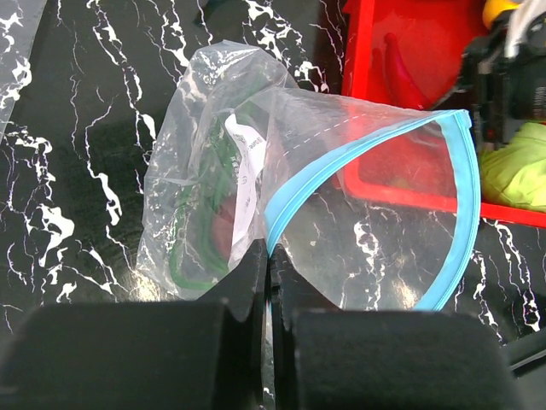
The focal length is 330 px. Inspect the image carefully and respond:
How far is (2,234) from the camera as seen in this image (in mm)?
305

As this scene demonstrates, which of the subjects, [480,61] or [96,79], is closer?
[480,61]

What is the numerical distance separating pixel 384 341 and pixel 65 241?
0.352 m

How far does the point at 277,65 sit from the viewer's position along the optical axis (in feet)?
1.186

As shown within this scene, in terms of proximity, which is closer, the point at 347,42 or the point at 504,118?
the point at 504,118

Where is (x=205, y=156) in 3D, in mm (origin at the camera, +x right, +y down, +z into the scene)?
(-71, -53, 344)

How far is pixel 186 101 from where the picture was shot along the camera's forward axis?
1.129 ft

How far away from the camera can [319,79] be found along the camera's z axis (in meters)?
0.375

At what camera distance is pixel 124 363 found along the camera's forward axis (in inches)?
1.22

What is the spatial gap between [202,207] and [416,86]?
28.6 centimetres

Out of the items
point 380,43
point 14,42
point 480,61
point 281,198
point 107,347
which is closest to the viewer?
point 107,347

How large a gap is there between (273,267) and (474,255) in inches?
14.96

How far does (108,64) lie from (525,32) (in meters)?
0.365

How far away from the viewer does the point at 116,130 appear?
0.330 meters

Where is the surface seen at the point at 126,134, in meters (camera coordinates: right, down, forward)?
(-0.148, -0.074, 0.331)

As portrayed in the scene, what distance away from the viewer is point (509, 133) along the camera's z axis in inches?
10.87

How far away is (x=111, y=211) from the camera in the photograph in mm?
325

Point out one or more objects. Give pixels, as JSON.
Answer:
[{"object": "clear zip-top bag", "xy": [206, 171]}]
